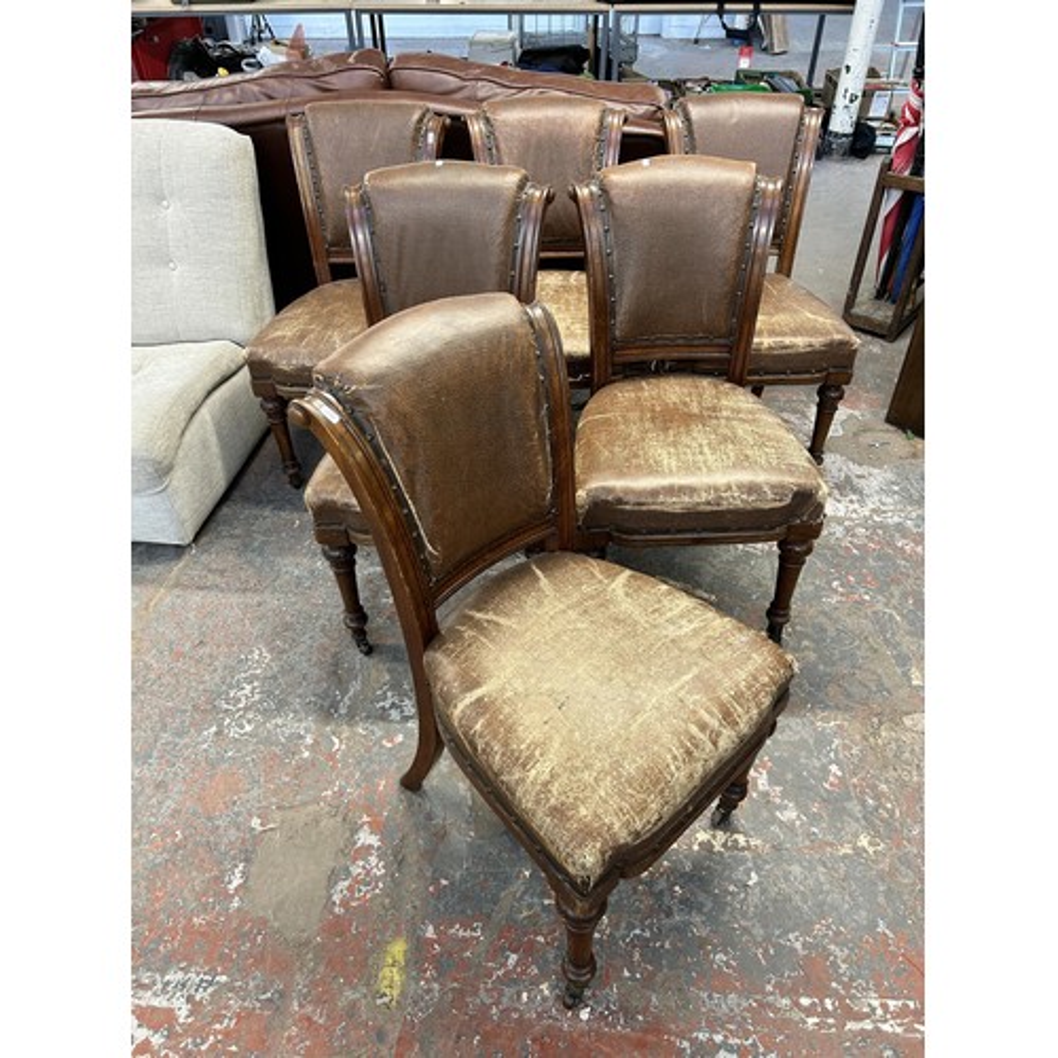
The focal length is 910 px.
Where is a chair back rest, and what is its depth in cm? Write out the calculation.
Position in the image: (451, 439)
Edges: (426, 637), (451, 299)
Apparent size = sqrt((451 - 426)^2 + (637 - 299)^2) = 339 px
Real size ≈ 44.3 cm
Distance = focal length * real size / apparent size = 910 * 44.3 / 339 = 118.9 cm
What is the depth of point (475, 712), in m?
1.166
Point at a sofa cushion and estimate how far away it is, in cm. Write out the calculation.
Position in the image: (515, 83)
Edges: (390, 68), (665, 100)
Apparent size = sqrt((665 - 390)^2 + (100 - 68)^2) = 277 px
Real size ≈ 67.0 cm
Distance = focal length * real size / apparent size = 910 * 67.0 / 277 = 220.1 cm
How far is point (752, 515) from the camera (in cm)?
148.1
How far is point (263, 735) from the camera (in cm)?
155.9
